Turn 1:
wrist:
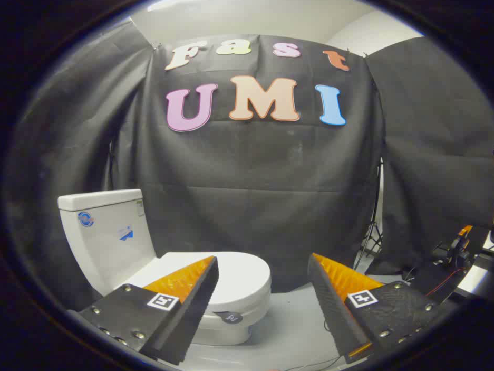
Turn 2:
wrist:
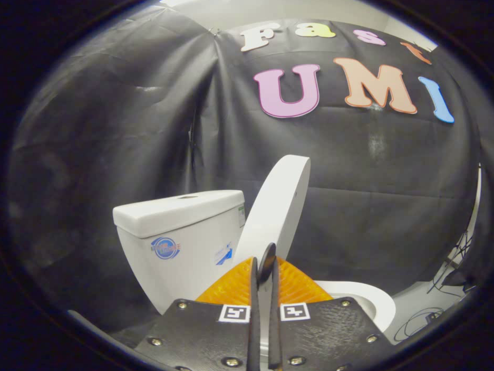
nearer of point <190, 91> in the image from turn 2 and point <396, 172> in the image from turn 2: Point <396, 172> in the image from turn 2
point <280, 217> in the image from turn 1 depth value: 31.7 inches
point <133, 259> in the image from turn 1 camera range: 17.5 inches
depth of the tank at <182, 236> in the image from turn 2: 10.7 inches
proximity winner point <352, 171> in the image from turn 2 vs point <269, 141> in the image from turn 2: Point <352, 171> in the image from turn 2
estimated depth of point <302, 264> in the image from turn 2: 27.8 inches
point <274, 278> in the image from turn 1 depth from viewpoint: 32.4 inches
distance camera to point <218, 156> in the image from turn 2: 31.2 inches
